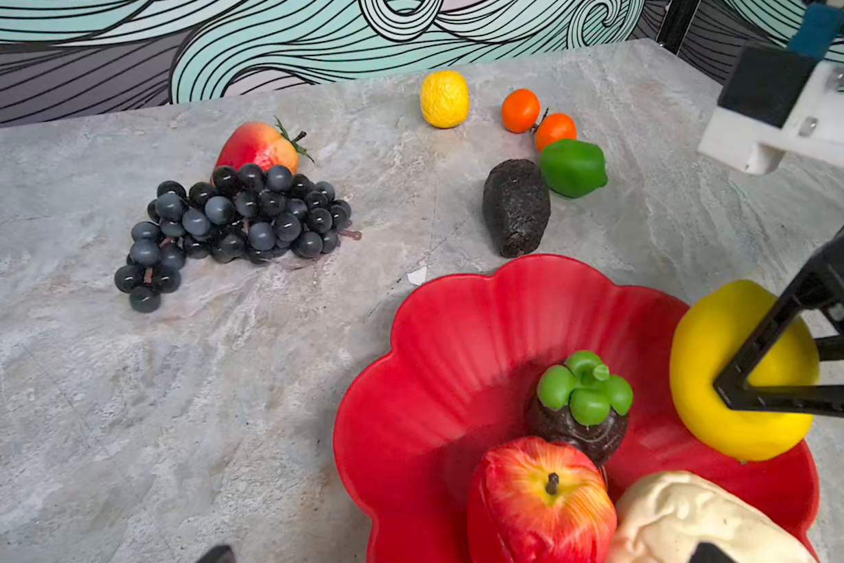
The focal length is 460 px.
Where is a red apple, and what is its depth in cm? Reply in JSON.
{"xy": [541, 517], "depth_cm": 19.6}
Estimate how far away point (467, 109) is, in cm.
49.3
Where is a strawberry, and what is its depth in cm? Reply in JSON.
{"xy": [254, 147], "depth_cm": 37.6}
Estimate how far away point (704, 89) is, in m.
0.650
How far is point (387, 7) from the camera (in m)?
0.557
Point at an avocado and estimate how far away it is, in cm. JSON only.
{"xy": [515, 207], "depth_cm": 37.2}
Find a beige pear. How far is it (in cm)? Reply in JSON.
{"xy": [667, 531], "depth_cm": 20.6}
